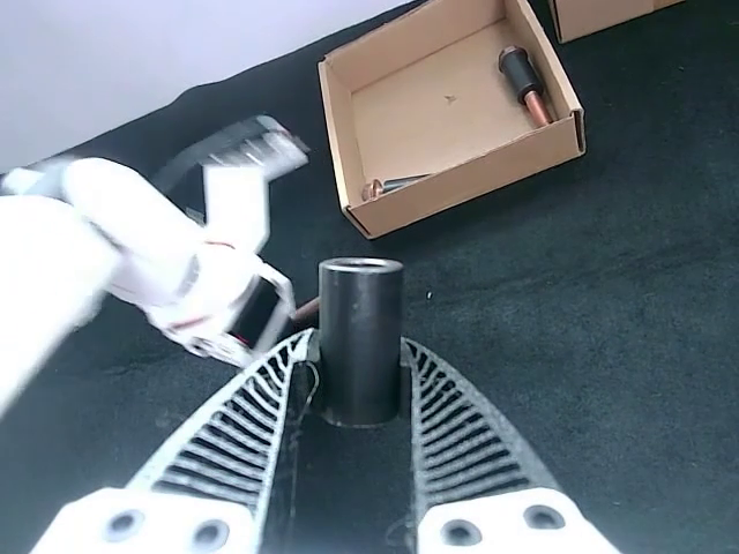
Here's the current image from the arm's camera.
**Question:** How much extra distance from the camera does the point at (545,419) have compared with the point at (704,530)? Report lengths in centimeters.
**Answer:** About 5 cm

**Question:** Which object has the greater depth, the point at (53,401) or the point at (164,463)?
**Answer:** The point at (53,401)

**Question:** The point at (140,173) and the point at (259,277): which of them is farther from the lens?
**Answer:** The point at (140,173)

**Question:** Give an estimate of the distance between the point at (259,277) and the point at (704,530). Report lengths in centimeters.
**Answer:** About 23 cm

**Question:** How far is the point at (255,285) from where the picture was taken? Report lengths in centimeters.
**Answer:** About 27 cm

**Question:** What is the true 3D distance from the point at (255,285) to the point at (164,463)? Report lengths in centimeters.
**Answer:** About 19 cm

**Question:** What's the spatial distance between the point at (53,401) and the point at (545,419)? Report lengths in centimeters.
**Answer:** About 39 cm

